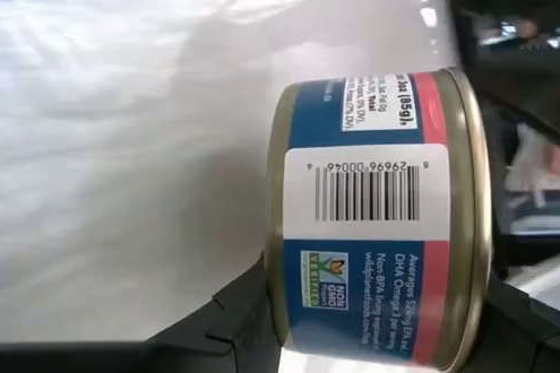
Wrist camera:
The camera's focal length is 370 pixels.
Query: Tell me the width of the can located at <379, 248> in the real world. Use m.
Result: 0.044
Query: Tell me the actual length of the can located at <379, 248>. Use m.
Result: 0.068
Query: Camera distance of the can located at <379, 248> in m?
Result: 0.074
